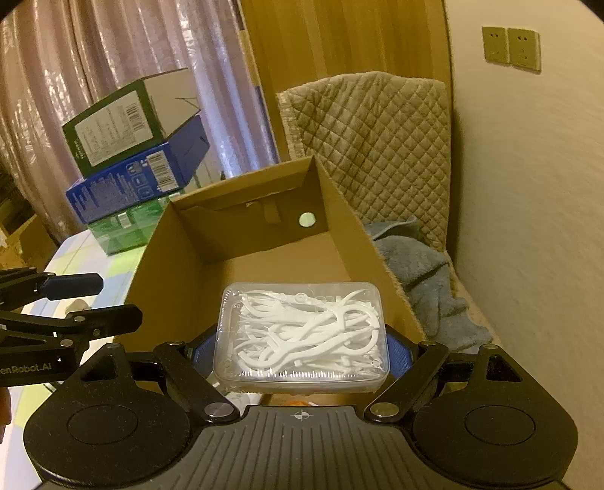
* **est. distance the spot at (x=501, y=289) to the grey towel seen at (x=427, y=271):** 26.9 cm.
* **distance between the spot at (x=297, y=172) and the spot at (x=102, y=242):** 46.7 cm.
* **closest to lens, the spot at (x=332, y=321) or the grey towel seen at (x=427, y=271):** The spot at (x=332, y=321).
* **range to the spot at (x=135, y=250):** 53.0 cm.
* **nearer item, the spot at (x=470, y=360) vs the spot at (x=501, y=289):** The spot at (x=470, y=360).
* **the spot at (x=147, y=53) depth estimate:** 96.4 cm.
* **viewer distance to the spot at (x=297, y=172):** 36.0 cm.
